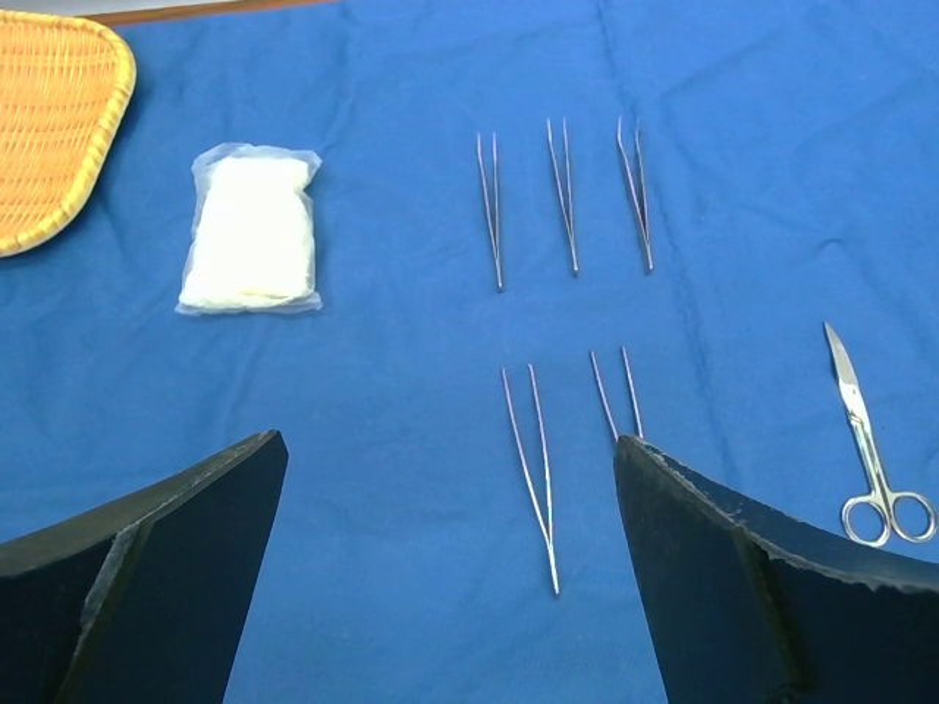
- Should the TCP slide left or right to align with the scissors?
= right
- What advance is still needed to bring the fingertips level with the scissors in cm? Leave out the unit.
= 7.4
